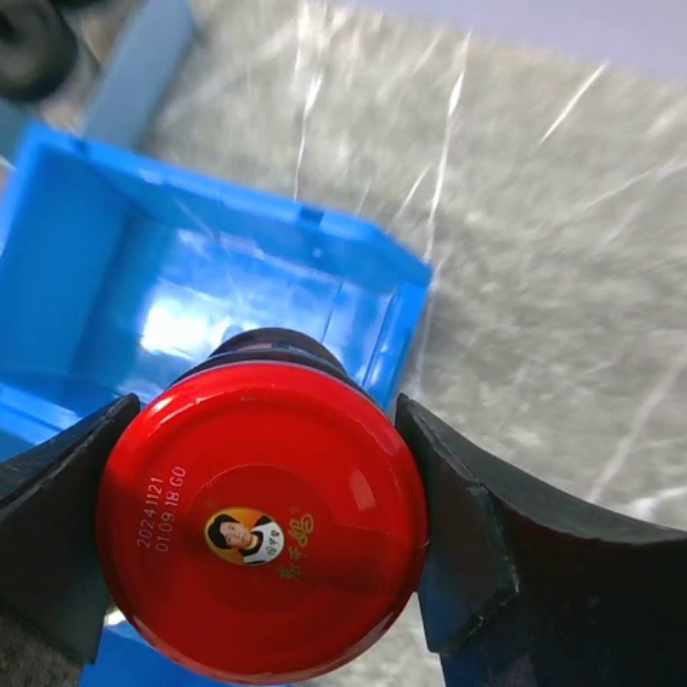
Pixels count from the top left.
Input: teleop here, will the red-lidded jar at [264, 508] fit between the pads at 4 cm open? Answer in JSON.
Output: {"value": false}
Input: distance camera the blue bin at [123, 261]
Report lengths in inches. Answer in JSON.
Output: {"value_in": 16.2}
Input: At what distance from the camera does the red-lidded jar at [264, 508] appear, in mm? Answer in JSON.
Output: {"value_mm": 100}
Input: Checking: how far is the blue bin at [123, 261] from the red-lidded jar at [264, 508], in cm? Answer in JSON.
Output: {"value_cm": 34.4}
